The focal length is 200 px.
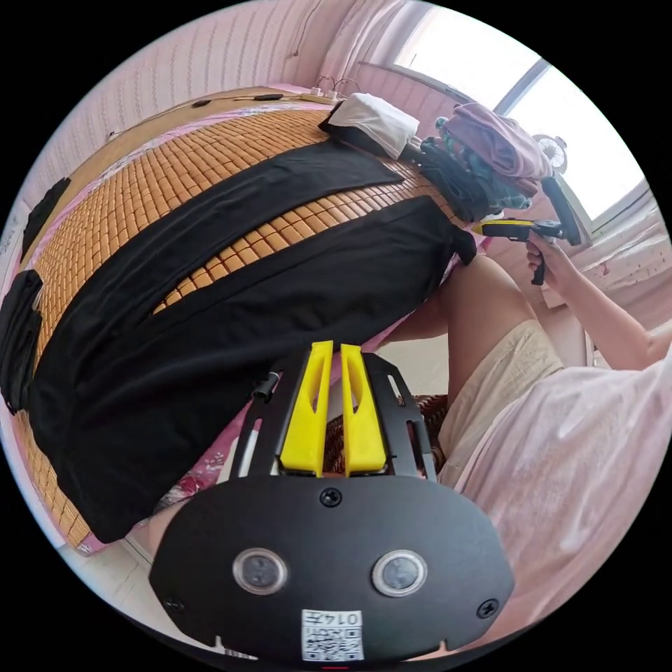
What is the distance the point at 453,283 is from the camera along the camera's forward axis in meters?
0.36

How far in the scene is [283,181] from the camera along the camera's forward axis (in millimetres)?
296

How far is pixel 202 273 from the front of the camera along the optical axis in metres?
0.22

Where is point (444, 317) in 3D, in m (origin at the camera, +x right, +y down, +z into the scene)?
(0.242, -0.057, 0.407)

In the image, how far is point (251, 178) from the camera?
0.28m

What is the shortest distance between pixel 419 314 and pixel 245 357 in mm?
399

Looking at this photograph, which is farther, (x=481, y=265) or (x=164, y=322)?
(x=481, y=265)

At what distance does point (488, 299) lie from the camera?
288 millimetres

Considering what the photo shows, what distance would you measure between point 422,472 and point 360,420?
0.03 meters

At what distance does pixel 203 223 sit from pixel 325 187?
0.773 feet

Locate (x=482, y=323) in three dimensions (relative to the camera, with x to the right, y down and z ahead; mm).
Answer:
(248, -32, 283)

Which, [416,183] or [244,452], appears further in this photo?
[416,183]

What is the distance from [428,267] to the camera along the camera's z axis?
1.106 ft

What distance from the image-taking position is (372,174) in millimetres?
370

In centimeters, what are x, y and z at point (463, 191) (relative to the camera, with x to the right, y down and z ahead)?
(34.7, -41.8, 38.1)

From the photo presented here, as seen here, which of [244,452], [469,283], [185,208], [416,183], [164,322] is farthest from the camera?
[416,183]

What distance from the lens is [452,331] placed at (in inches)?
13.96

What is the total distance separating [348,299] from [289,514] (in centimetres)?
24.5

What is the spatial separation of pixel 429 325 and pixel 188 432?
0.52 m

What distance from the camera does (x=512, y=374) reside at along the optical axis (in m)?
0.21

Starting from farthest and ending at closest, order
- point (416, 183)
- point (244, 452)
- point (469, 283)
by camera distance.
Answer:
point (416, 183)
point (469, 283)
point (244, 452)

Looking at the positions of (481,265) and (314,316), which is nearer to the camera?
(314,316)

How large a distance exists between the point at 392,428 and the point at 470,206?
62.3cm
